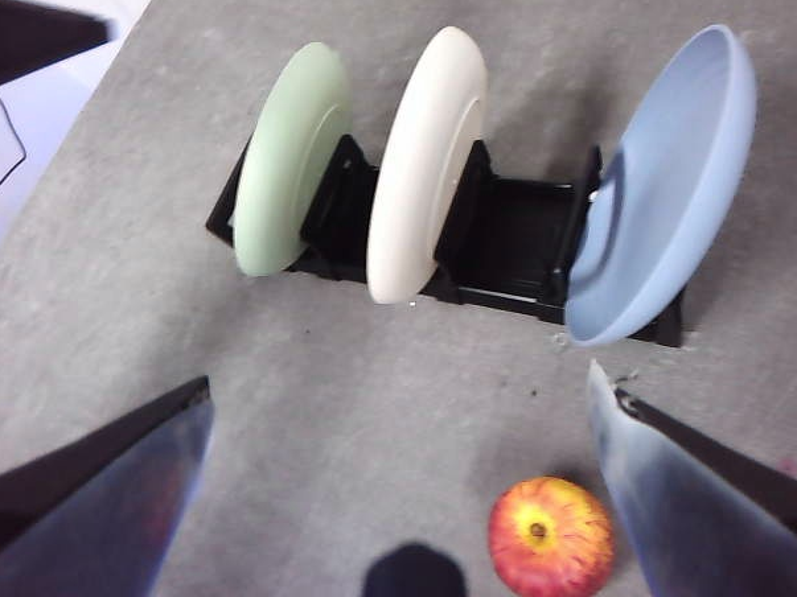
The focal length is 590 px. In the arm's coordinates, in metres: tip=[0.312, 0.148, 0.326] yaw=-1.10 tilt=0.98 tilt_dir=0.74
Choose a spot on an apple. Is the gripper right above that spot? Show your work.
Apple: pixel (549, 525)
Where the gripper would land: (572, 549)
Gap right in the image: about -0.011 m
Gap up in the image: about 0.013 m
Image right, in the arm's axes = (cos(yaw), sin(yaw)) = (cos(-1.10), sin(-1.10)) = (0.454, -0.891)
Image up, in the arm's axes = (-sin(yaw), cos(yaw)) = (0.891, 0.454)
Move = gap right * image right + gap up * image up = -0.011 * (0.454, -0.891) + 0.013 * (0.891, 0.454) = (0.007, 0.016) m
Goal = tip + move = (0.312, 0.148) + (0.007, 0.016) = (0.319, 0.164) m
Distance to move = sqrt(0.007^2 + 0.016^2) = 0.017 m
Lined up (within 0.02 m)? 0.017 < 0.02, so yes
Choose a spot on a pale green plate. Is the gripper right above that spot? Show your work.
Pale green plate: pixel (305, 115)
Where the gripper would land: (572, 549)
Gap right in the image: about -0.131 m
Gap up in the image: about 0.276 m
Image right, in the arm's axes = (cos(yaw), sin(yaw)) = (cos(-1.10), sin(-1.10)) = (0.454, -0.891)
Image up, in the arm's axes = (-sin(yaw), cos(yaw)) = (0.891, 0.454)
Move = gap right * image right + gap up * image up = -0.131 * (0.454, -0.891) + 0.276 * (0.891, 0.454) = (0.186, 0.242) m
Goal = tip + move = (0.312, 0.148) + (0.186, 0.242) = (0.498, 0.390) m
Distance to move = sqrt(0.186^2 + 0.242^2) = 0.305 m
Lined up (within 0.02 m)? 0.305 >= 0.02, so no
